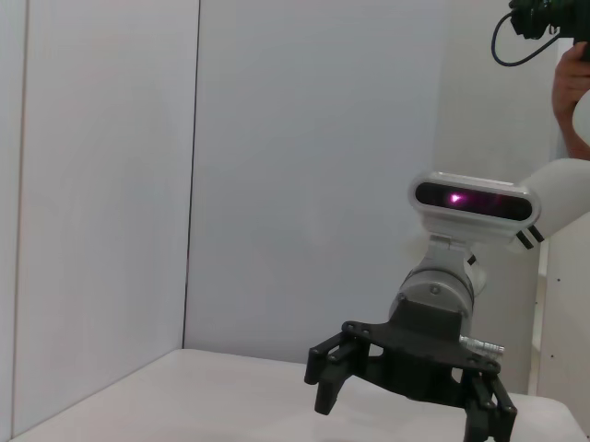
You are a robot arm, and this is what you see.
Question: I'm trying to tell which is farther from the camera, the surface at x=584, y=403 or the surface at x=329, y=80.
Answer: surface at x=584, y=403

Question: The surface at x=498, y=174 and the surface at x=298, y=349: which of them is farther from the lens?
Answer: surface at x=498, y=174

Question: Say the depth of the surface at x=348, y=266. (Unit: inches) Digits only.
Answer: 34.6

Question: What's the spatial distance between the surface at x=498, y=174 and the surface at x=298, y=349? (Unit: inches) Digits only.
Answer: 41.3

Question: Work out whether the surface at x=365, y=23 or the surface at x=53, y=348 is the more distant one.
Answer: surface at x=365, y=23

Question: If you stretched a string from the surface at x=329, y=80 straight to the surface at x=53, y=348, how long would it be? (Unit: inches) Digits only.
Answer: 21.3

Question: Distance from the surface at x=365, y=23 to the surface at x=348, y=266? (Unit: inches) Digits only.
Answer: 14.7

